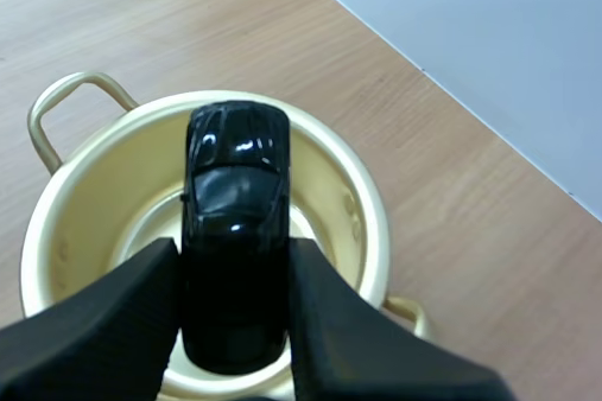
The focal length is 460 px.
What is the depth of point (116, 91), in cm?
25.1
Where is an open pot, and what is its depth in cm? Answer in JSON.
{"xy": [341, 191], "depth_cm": 22.7}
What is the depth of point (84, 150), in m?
0.228
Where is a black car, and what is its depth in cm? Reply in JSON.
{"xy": [236, 165], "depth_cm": 11.6}
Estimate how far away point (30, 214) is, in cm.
28.7
